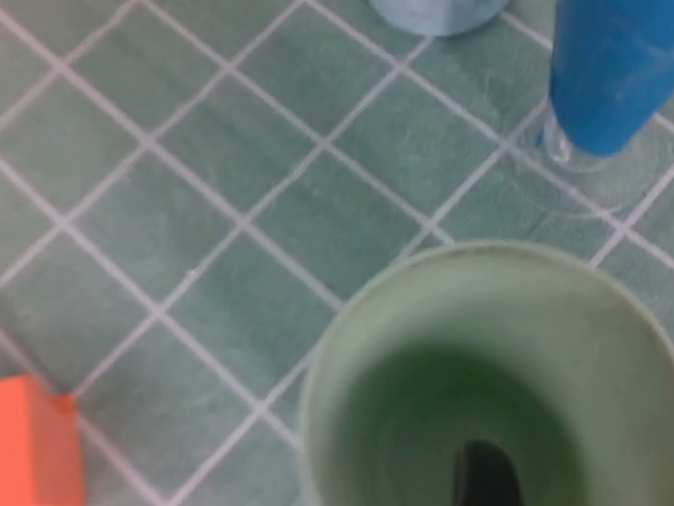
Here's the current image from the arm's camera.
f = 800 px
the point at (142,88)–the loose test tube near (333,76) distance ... No loose test tube in this image.
